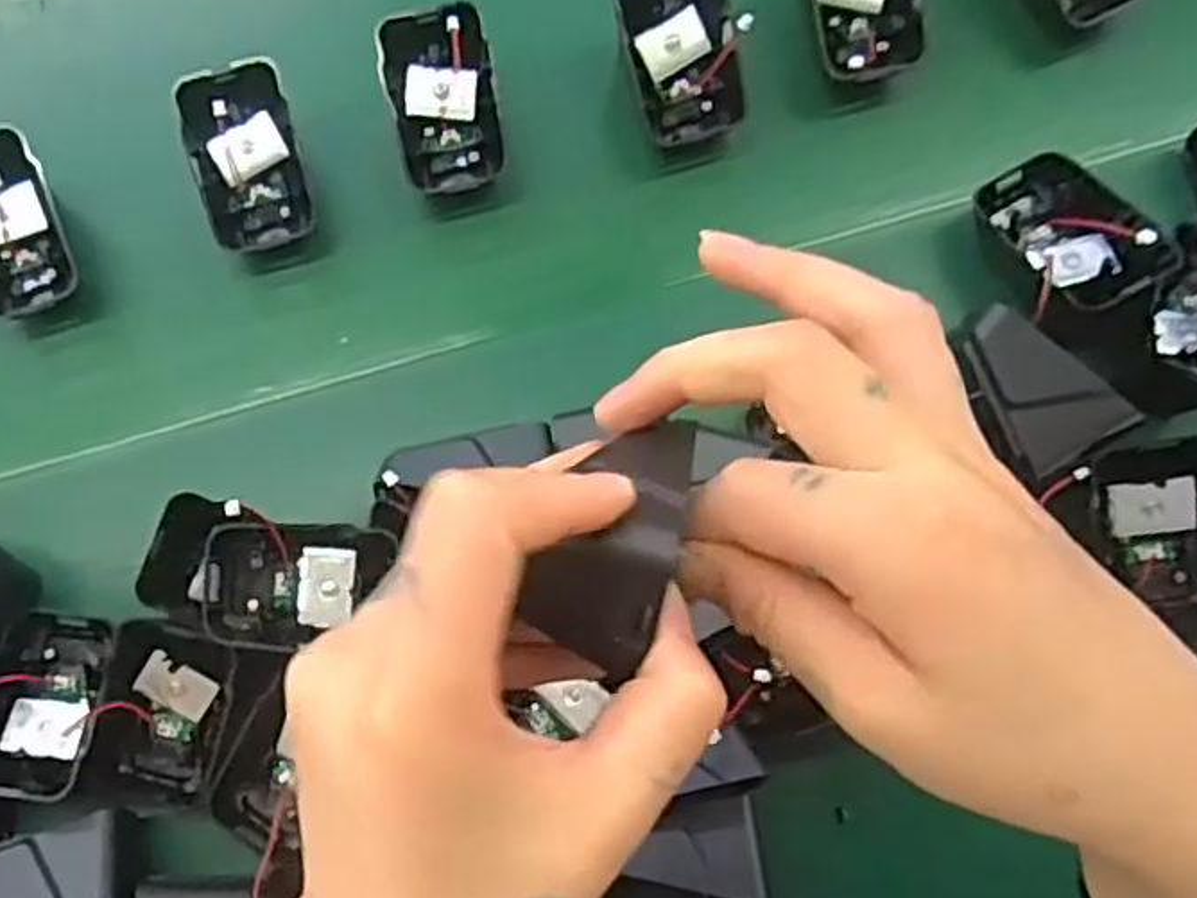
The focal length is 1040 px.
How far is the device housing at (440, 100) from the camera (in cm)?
42.7
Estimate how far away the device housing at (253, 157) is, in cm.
42.1
